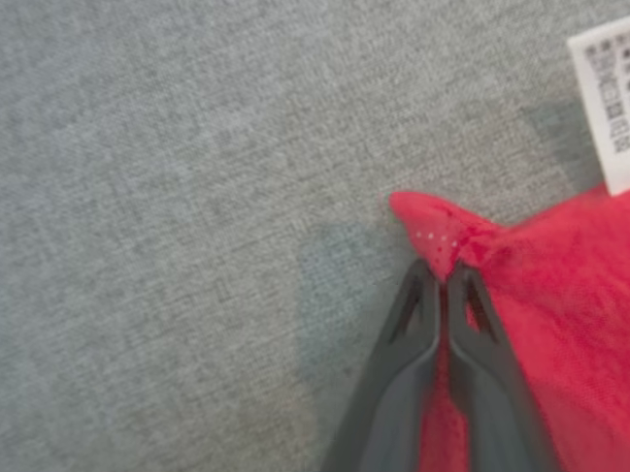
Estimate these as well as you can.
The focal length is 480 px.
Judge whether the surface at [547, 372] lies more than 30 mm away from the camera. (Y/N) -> Y
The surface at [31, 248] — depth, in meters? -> 0.104 m
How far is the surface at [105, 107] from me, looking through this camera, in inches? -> 4.1 in
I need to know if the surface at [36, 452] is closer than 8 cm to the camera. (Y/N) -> N
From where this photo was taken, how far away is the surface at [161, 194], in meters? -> 0.100 m
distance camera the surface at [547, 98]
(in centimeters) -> 8.6 cm
